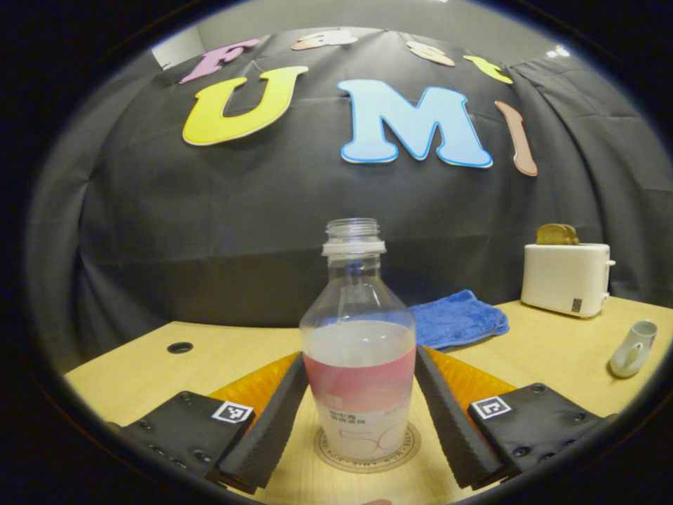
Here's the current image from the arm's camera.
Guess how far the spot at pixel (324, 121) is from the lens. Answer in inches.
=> 17.6 inches
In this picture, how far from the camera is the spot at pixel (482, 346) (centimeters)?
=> 29.0 centimeters
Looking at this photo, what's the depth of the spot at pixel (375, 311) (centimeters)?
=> 10.0 centimeters
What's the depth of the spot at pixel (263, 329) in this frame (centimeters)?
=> 48.6 centimeters
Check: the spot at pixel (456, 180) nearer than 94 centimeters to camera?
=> yep
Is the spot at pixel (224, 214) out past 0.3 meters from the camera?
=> yep
